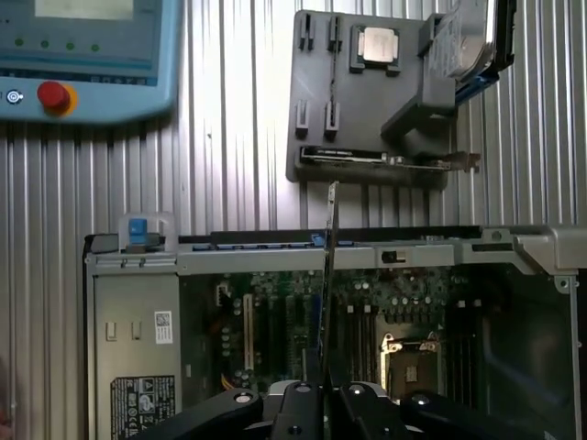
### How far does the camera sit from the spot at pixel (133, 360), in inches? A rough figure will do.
11

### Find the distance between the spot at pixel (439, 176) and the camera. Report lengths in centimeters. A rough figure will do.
47

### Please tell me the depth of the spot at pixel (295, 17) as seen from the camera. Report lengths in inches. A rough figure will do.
18

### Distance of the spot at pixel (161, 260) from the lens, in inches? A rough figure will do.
11

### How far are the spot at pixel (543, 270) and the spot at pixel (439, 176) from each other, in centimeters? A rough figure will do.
19

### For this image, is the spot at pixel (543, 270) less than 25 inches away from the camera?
yes

